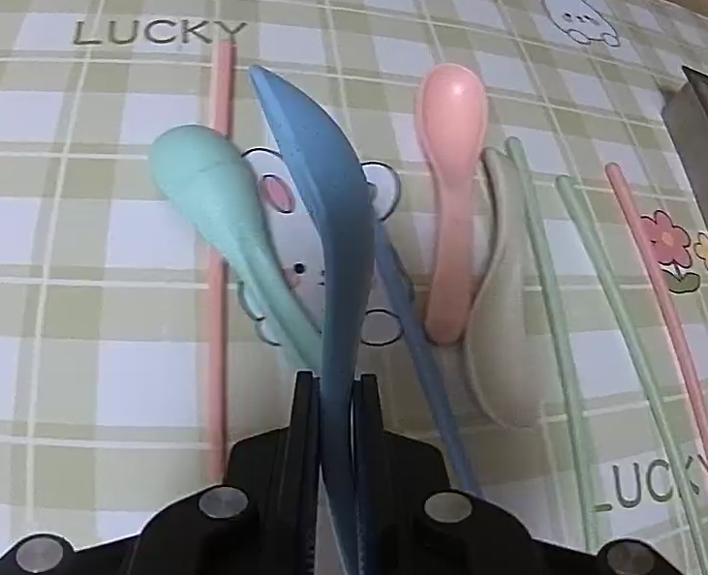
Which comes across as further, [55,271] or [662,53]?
[662,53]

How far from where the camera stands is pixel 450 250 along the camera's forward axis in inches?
9.54

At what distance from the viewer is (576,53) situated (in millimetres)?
381

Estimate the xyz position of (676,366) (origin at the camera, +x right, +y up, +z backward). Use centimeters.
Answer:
(16.5, -4.3, -27.2)

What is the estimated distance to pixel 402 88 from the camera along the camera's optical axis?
0.307 m

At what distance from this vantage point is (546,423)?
0.237 metres

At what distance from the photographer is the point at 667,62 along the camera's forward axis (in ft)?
1.387

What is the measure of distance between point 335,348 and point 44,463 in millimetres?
123

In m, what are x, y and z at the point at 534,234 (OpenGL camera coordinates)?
(0.088, 0.025, -0.282)

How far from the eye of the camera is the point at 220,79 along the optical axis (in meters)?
0.273

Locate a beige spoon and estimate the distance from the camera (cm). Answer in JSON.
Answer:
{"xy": [502, 327], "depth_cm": 24.3}

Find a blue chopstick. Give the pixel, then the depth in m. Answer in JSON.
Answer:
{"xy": [415, 327], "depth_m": 0.238}

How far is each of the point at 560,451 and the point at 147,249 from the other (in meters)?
0.187

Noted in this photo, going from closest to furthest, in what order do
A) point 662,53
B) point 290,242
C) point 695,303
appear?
point 290,242 < point 695,303 < point 662,53

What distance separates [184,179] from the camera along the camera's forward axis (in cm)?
22.5

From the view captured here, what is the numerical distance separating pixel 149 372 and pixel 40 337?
0.043 m

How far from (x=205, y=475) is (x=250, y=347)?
0.051m

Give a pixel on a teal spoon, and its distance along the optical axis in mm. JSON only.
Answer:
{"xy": [205, 194], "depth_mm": 223}

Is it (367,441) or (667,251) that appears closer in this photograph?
(367,441)

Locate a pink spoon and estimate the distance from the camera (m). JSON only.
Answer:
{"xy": [449, 194], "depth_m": 0.256}

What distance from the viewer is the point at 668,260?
306mm

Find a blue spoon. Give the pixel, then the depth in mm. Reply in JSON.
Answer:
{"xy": [326, 212], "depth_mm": 131}
